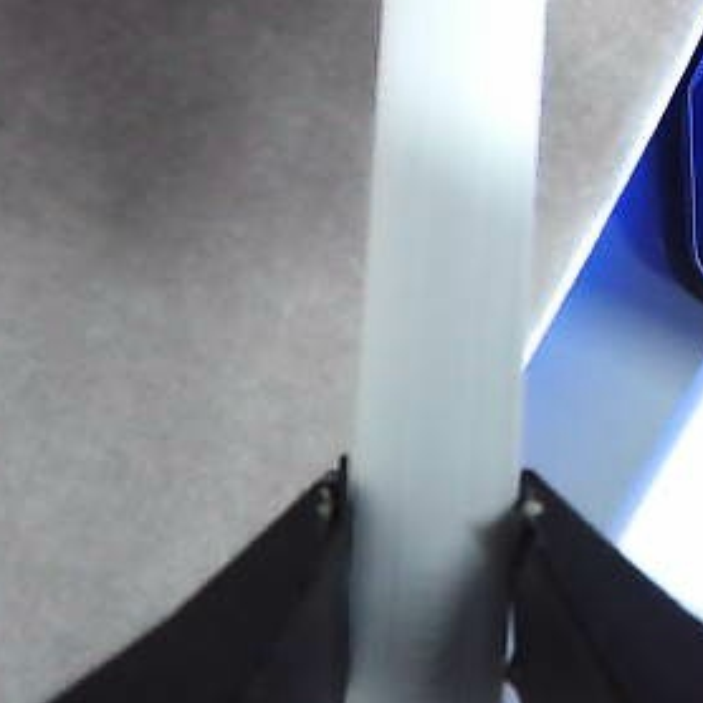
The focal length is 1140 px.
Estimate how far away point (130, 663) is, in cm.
8.8
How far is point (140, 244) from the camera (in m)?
0.264
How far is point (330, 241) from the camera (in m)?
0.258
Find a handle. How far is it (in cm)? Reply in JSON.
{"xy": [448, 228], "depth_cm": 11.5}
